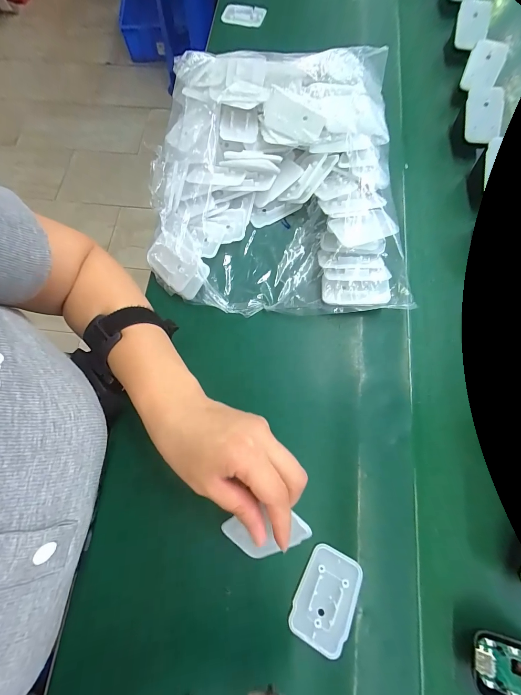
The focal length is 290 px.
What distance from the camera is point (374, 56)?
357 millimetres

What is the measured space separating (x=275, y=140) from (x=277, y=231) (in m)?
0.10

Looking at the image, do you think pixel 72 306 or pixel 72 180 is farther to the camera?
pixel 72 180

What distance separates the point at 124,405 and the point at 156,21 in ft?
5.24

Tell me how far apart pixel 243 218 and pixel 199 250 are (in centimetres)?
6.7

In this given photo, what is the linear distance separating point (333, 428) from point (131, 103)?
1613 mm

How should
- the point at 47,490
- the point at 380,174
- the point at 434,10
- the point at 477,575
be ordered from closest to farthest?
the point at 47,490 → the point at 477,575 → the point at 380,174 → the point at 434,10

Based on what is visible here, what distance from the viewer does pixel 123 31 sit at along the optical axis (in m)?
1.17

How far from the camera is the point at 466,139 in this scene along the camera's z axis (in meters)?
0.35

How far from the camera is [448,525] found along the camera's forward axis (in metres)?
0.27

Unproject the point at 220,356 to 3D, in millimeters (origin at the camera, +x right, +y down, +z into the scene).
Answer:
(-45, 10, 333)

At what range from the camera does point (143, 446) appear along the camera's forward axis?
0.933 ft

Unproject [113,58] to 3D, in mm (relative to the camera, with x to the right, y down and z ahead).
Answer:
(-635, -1250, 1268)

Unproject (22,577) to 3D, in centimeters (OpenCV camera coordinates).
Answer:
(-12.3, 11.9, 15.2)

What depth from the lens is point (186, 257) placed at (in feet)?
1.06

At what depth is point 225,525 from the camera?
0.24 metres

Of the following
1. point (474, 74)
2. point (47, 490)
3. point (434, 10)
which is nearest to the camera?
point (47, 490)

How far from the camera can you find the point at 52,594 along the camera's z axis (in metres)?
0.17

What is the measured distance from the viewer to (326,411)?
30.4cm

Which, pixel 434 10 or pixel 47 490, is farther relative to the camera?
pixel 434 10

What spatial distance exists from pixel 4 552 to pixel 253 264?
1.008 ft

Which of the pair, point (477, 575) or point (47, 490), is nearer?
point (47, 490)

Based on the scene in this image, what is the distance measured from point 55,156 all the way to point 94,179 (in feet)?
0.46
